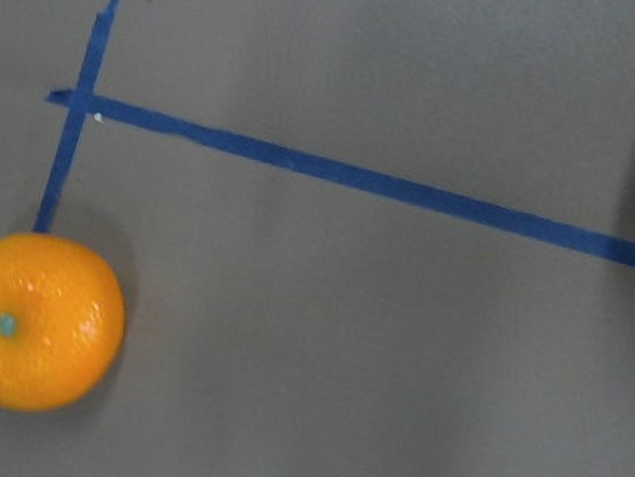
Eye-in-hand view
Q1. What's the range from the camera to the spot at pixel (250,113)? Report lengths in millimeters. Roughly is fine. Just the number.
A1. 321

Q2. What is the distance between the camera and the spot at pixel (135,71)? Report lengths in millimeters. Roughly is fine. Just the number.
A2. 328

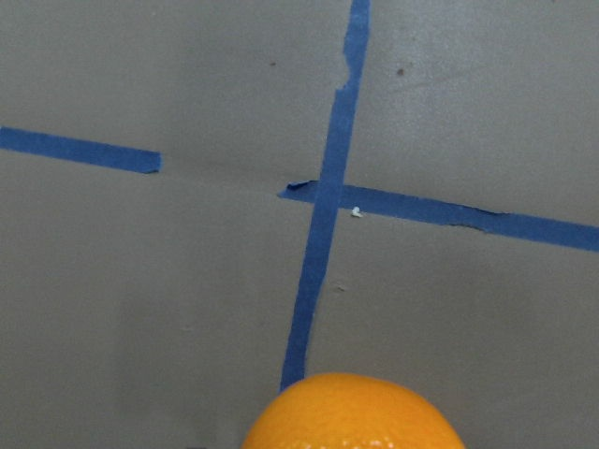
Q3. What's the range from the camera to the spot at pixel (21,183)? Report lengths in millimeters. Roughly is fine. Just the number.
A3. 187

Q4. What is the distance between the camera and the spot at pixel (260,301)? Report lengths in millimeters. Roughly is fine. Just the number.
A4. 175

